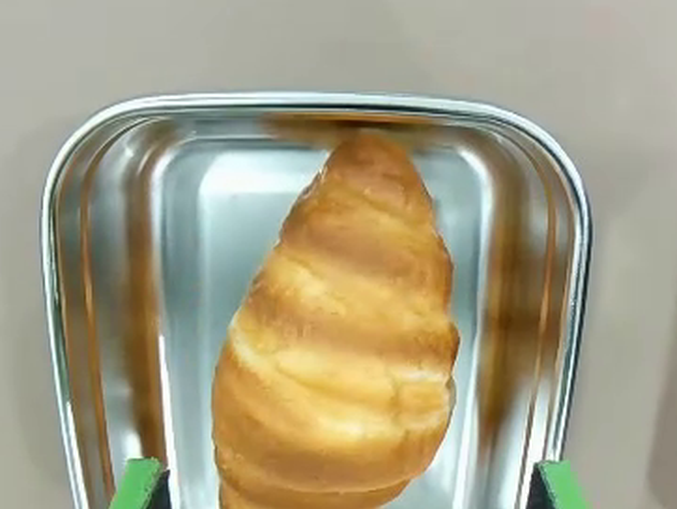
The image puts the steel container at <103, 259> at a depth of 18 centimetres.
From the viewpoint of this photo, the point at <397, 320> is 17 centimetres away.
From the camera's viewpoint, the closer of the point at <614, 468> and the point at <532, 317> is the point at <532, 317>.
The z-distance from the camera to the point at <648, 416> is 22 centimetres.
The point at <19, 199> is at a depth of 21 centimetres.
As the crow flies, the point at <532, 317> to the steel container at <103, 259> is 12 centimetres.
